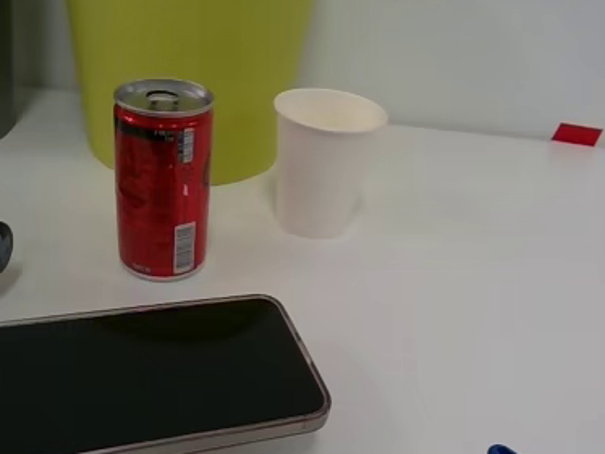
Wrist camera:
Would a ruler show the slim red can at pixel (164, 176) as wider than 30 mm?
Yep
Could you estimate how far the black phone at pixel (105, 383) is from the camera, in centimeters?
25.3 cm
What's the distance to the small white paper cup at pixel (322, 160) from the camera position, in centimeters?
38.7 cm
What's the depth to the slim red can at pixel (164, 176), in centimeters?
32.9 cm
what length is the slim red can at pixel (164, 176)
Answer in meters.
0.112 m
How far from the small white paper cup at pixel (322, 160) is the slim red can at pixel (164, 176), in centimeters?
10.8 cm
